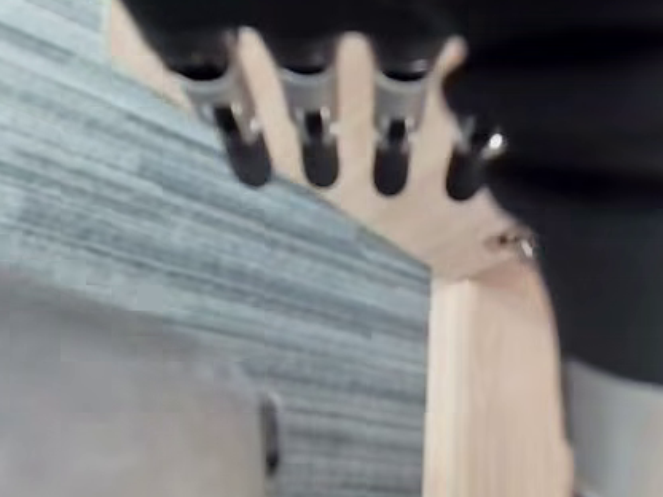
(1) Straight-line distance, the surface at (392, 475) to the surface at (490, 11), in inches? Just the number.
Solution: 21.1
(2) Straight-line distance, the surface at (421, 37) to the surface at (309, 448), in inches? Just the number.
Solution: 18.3
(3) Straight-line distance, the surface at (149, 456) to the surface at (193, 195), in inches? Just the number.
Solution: 17.4
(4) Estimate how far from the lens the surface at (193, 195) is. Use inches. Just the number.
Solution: 20.0
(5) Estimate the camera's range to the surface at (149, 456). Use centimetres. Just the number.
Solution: 8.7
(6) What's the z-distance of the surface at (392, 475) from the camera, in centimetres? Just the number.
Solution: 50.7
